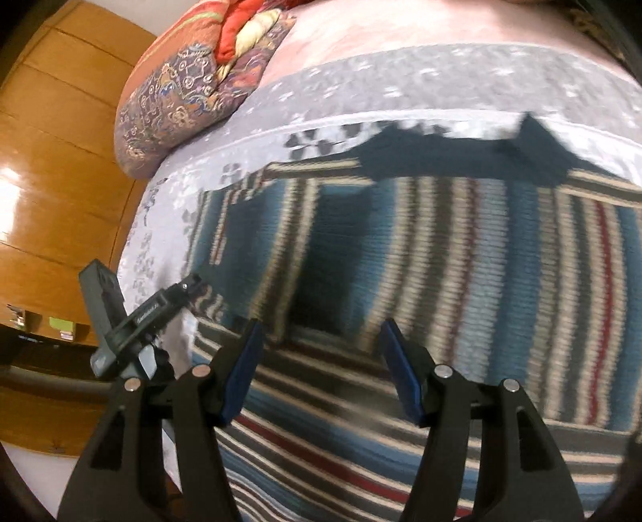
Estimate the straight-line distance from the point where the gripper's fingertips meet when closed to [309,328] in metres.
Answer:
0.07

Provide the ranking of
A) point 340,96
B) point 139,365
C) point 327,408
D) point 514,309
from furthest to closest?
point 340,96 > point 139,365 > point 327,408 > point 514,309

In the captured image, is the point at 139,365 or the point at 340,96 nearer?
the point at 139,365

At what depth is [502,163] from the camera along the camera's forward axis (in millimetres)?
135

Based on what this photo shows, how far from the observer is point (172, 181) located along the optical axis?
0.47 metres

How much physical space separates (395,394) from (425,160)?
176mm

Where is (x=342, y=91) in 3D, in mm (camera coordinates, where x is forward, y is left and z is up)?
(255, -25, 217)

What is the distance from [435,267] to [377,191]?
76 millimetres

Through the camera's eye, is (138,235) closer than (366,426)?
No

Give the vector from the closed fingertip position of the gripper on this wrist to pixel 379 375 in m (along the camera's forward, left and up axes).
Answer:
(0.027, -0.038, -0.040)

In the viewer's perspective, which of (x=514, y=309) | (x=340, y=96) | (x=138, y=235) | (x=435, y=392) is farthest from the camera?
(x=138, y=235)

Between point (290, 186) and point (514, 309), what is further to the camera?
point (290, 186)

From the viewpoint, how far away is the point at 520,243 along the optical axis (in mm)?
117

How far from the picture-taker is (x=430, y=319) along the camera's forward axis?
0.471 feet

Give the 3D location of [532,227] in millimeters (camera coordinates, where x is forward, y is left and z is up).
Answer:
(113, -132, 23)

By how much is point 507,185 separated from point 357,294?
13.4 centimetres

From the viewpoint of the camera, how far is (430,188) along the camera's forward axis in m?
0.15

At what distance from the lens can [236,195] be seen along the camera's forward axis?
27.8 cm

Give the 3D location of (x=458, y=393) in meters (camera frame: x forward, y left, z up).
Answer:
(0.061, -0.042, -0.040)

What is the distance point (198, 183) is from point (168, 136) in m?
0.20

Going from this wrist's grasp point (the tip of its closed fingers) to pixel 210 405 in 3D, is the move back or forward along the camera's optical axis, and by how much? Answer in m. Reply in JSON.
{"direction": "back", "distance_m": 0.067}

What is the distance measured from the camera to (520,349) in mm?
109

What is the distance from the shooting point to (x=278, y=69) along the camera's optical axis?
1.240ft

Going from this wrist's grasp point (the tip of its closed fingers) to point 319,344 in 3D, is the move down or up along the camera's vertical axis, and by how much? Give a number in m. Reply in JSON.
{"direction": "down", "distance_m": 0.027}

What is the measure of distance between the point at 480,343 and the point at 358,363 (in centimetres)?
8.6

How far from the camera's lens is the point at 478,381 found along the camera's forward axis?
11.9cm

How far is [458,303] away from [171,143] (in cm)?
65.4
